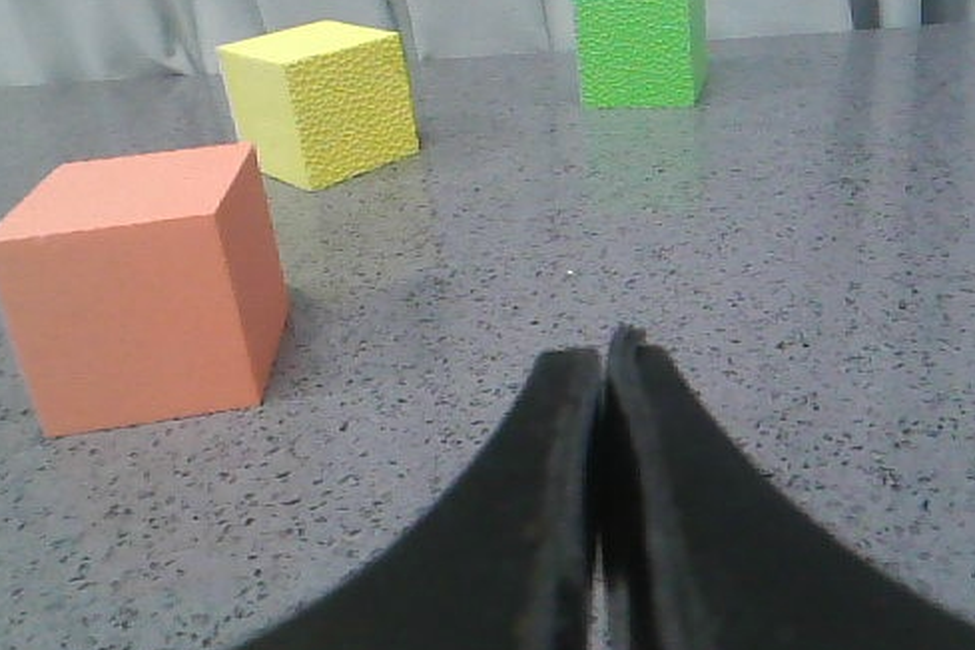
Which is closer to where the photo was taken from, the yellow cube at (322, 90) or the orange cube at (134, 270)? The orange cube
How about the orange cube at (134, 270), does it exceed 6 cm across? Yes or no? Yes
